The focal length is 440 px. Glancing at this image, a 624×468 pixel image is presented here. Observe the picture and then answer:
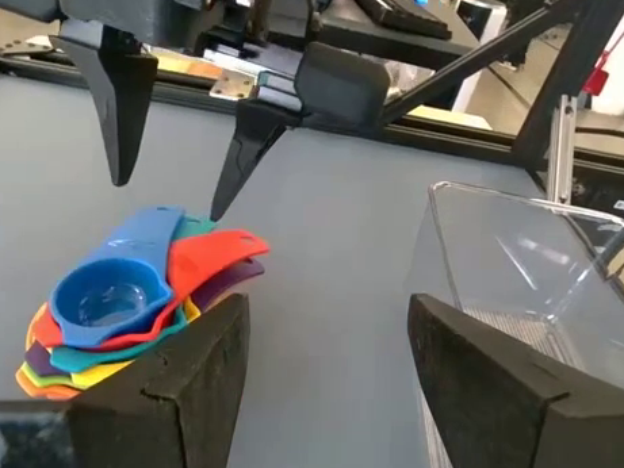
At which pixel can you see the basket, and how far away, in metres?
(544,286), 0.357 metres

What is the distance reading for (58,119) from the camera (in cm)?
48.0

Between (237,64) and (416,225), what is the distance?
29.0 centimetres

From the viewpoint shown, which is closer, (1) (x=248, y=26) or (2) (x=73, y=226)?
(1) (x=248, y=26)

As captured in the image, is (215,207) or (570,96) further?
(570,96)

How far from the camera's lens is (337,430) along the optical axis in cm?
25.6

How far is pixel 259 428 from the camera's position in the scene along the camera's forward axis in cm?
24.8

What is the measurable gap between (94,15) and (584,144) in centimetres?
70.1

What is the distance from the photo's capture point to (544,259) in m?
0.34

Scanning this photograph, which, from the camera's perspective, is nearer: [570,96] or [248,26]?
[248,26]

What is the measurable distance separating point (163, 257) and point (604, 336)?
0.33 m

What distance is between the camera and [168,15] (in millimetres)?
185

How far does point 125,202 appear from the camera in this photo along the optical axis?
38.7 centimetres

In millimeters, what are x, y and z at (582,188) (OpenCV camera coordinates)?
(378, -63, 630)

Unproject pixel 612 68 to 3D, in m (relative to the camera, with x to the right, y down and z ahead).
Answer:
(2.423, -1.340, 3.639)

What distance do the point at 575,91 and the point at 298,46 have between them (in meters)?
0.50

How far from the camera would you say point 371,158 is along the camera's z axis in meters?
0.55

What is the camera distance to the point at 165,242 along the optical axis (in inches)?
9.66
